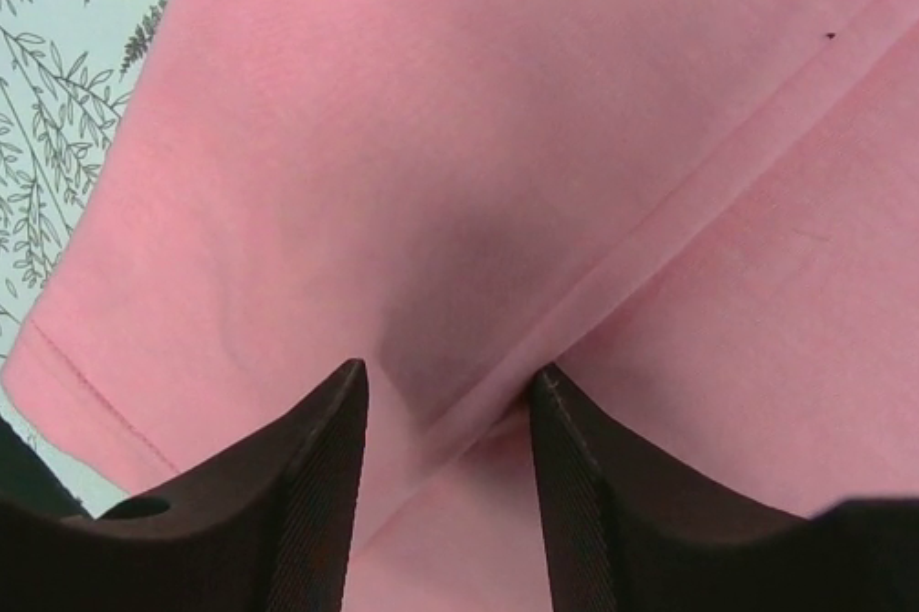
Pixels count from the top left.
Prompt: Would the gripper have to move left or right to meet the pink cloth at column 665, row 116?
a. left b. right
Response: b

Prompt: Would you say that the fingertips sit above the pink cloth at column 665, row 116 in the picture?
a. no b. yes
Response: a

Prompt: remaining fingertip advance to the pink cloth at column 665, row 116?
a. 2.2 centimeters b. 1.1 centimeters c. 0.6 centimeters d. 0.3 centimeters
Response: a

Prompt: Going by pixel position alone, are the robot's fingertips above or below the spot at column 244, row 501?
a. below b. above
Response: b

